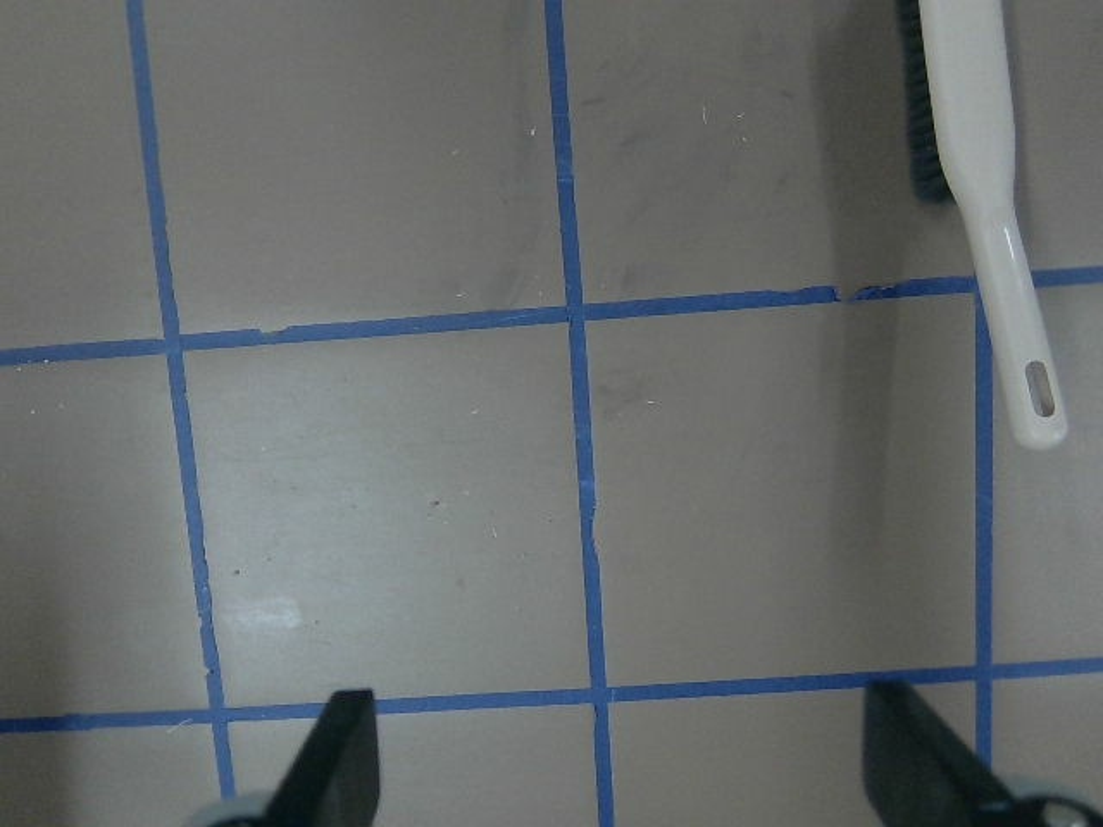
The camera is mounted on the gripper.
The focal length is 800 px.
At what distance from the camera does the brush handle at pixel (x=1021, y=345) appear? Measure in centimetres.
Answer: Roughly 39.0 centimetres from the viewpoint.
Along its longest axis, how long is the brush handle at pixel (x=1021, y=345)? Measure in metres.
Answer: I'd say 0.122 metres.
